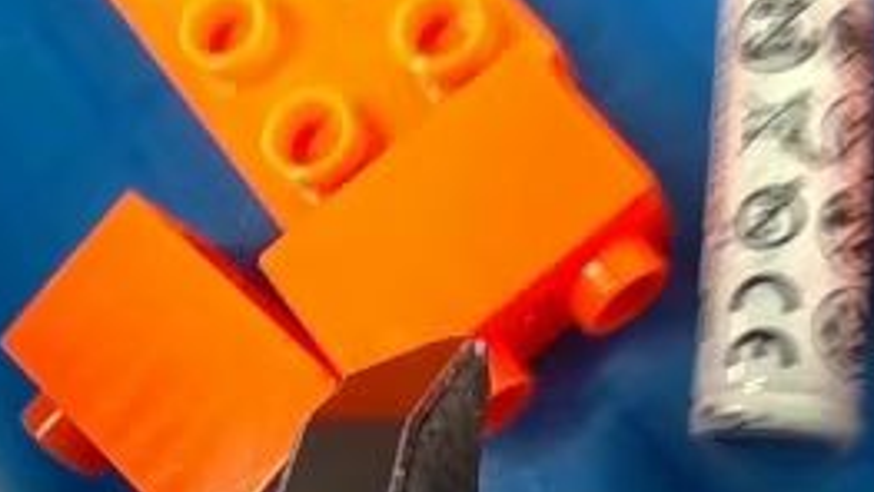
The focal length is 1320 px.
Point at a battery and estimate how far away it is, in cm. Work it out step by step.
Location: (789, 221)
Edge pixels: (710, 169), (873, 179)
Size in pixels = sqrt((873 - 710)**2 + (179 - 169)**2) = 163 px
Real size ~ 1.4 cm
Distance from the camera = focal length * real size / size in pixels = 1320 * 1.4 / 163 = 11.3 cm
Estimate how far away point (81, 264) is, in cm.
12.0
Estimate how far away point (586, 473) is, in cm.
12.1
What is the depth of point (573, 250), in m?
0.113
